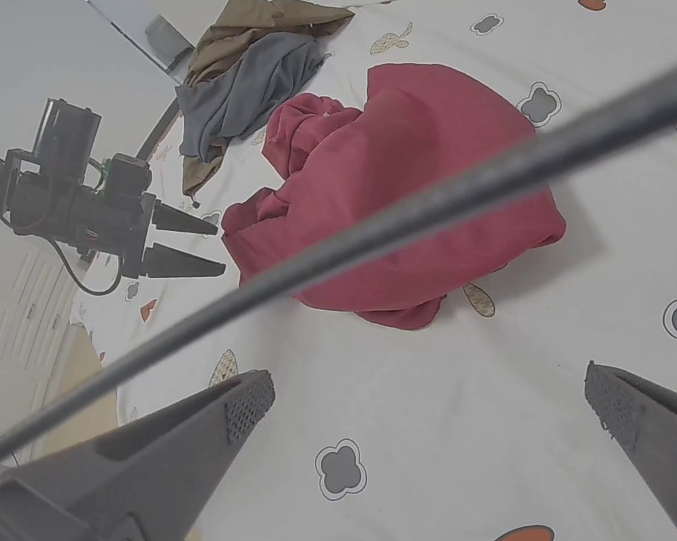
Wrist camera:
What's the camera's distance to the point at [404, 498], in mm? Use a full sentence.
The range from the camera to the point at [404, 498] is 233 mm.
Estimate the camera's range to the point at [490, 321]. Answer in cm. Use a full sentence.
The point at [490, 321] sits 23.7 cm from the camera.
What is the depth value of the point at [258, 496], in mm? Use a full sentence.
The z-distance from the camera to the point at [258, 496] is 320 mm.
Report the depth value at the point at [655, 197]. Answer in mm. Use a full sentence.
The point at [655, 197] is at a depth of 178 mm.
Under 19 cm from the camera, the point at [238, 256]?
nope
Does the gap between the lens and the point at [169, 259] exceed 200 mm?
yep
